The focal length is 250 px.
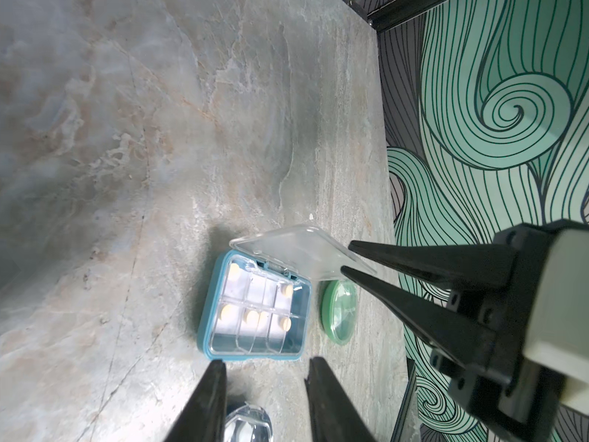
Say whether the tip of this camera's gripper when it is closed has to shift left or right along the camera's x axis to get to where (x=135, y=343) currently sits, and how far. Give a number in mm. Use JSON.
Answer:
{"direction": "left", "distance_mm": 78}

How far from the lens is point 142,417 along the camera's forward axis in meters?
0.13

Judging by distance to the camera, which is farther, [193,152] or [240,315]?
[240,315]

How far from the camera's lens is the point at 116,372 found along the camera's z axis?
11.9 cm

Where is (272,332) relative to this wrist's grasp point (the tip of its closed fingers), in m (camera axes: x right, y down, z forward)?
(-0.009, 0.038, 0.115)

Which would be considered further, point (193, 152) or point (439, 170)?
point (439, 170)

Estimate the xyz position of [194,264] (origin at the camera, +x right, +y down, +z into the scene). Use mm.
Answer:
(-68, 27, 158)

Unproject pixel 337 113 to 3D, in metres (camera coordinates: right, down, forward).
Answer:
(0.055, -0.134, 0.341)

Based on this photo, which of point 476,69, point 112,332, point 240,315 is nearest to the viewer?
point 112,332

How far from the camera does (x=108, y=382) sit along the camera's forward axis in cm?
11.6

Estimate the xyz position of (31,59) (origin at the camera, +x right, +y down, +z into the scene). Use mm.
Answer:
(-117, -67, 98)

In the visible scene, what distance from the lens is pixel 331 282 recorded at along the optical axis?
30.0 centimetres

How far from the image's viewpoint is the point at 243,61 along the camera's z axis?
0.664ft

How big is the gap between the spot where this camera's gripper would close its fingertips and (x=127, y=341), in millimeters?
86

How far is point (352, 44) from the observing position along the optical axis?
1.275 ft

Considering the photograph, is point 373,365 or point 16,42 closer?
point 16,42

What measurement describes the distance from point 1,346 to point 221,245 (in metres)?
0.12

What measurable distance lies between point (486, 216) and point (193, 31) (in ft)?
1.90

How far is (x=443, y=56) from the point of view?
496 mm

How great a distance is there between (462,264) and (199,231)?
15.9 centimetres

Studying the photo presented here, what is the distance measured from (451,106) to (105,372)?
61.9 cm

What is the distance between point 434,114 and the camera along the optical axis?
1.724 feet

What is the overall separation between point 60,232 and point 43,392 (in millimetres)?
66

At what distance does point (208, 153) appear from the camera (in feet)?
0.56

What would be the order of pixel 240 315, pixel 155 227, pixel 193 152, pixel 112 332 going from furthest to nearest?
pixel 240 315 > pixel 193 152 > pixel 155 227 > pixel 112 332

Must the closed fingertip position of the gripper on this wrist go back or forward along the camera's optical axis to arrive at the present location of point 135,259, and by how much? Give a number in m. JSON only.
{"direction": "forward", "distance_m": 0.035}

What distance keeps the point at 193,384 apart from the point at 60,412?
2.75 inches
